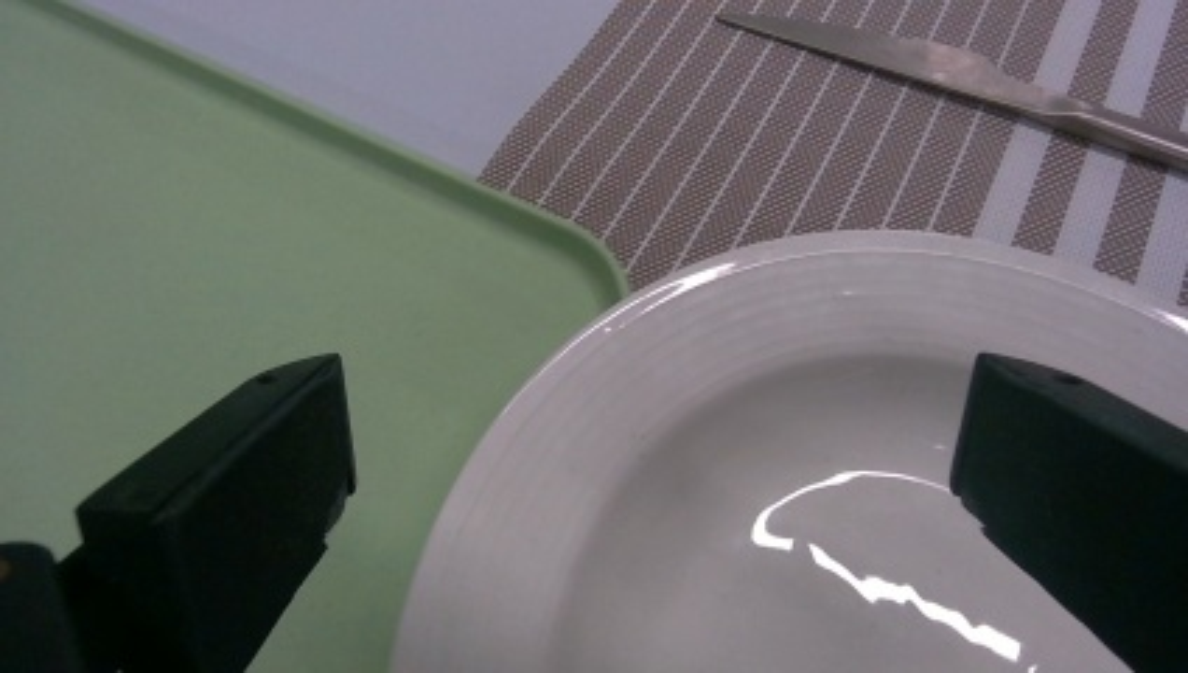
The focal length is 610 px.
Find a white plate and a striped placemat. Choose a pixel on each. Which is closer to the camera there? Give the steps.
White plate: at (704, 520), depth ≈ 14.9 cm
Striped placemat: at (707, 141), depth ≈ 21.1 cm
Comparison: 14.9 < 21.1
Closer: white plate
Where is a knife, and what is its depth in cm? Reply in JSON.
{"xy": [934, 63], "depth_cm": 21.4}
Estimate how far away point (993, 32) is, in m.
0.221
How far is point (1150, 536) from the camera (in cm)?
6.2
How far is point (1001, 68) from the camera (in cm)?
21.4
